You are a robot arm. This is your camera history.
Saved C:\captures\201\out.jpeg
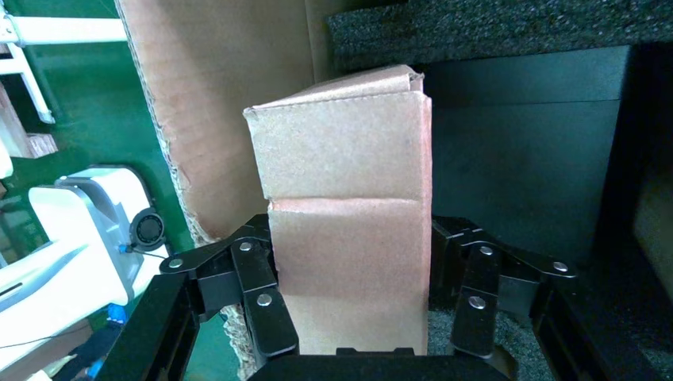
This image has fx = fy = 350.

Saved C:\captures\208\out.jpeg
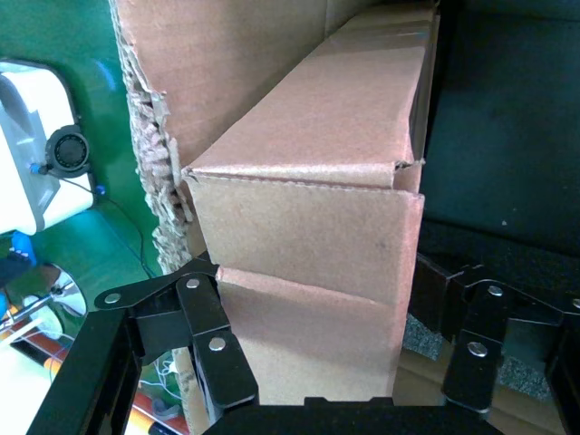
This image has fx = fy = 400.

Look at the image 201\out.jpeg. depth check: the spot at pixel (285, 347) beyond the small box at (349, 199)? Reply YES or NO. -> NO
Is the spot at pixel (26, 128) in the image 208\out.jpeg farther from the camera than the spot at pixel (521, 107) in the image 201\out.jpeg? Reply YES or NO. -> YES
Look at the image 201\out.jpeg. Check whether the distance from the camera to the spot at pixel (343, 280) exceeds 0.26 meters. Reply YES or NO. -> NO
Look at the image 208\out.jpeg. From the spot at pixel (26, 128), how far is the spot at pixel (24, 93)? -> 0.117 meters
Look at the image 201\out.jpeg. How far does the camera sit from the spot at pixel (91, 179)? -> 1.464 meters
